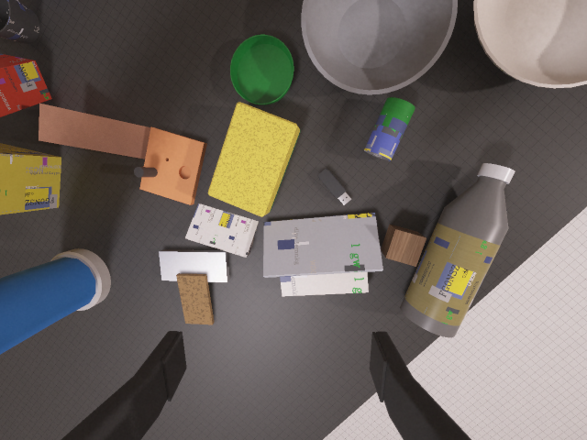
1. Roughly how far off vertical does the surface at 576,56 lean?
54°
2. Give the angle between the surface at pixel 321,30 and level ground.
44°
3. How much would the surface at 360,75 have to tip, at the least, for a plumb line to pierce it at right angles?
41°
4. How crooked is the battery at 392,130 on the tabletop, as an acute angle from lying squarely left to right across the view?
68°
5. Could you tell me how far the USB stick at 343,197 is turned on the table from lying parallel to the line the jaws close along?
49°
